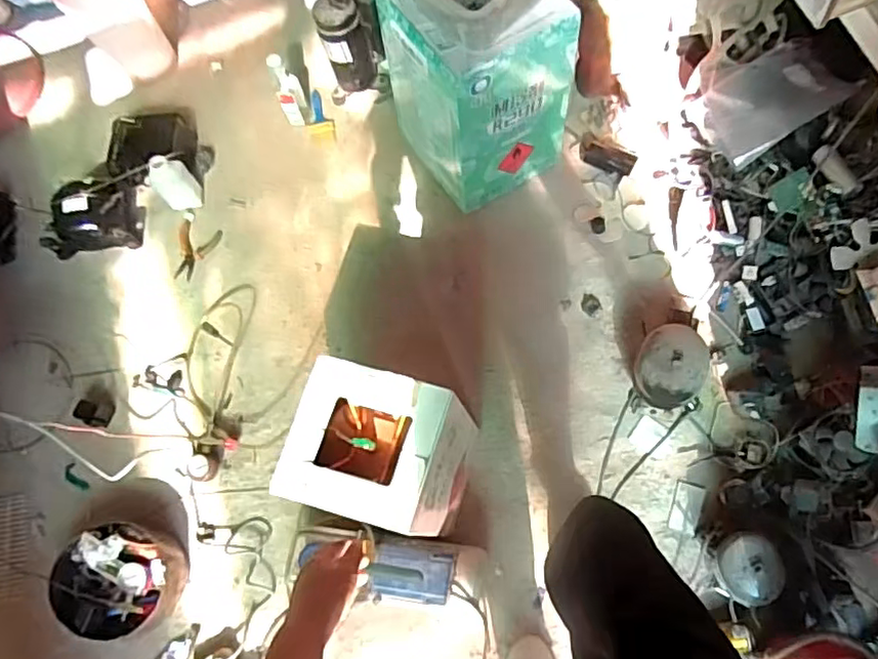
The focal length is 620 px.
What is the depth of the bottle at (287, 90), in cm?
162.0
